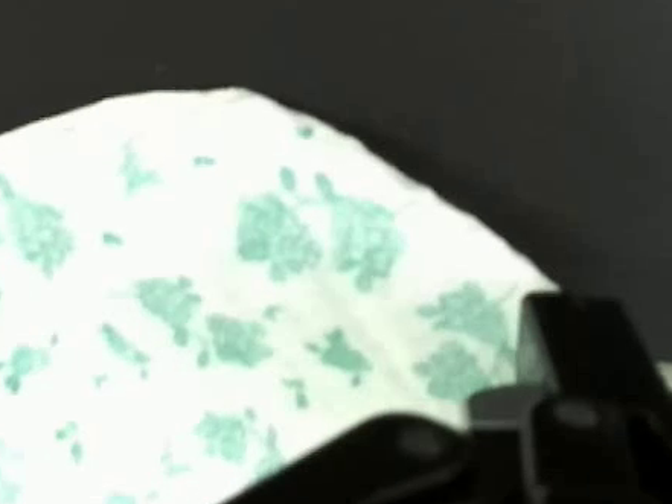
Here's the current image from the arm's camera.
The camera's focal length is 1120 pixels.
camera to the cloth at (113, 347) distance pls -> approx. 7.7 in
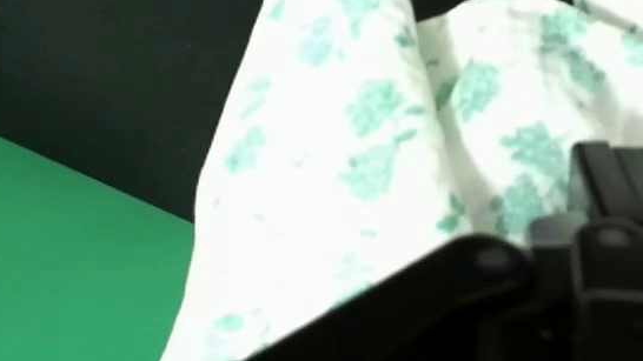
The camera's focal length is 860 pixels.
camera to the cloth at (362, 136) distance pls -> approx. 7.3 in
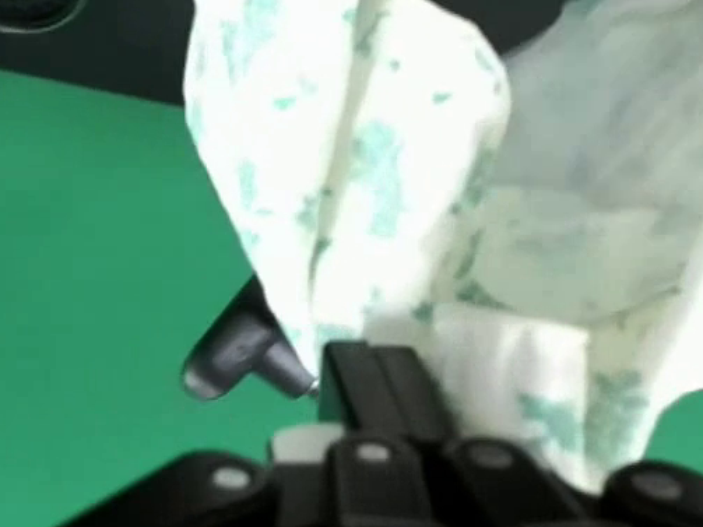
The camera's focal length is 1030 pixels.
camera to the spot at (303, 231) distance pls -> approx. 6.9 in
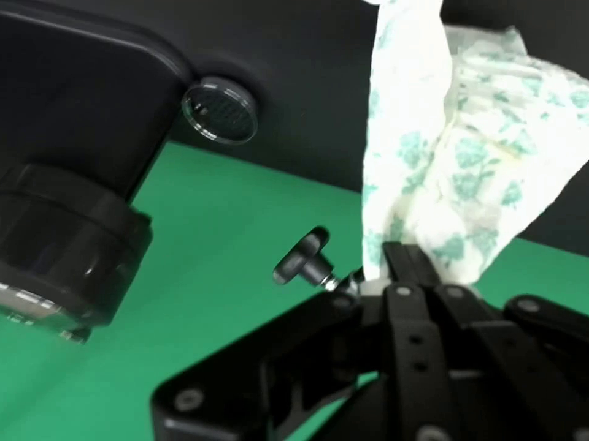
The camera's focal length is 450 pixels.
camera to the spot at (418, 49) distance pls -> approx. 6.5 in
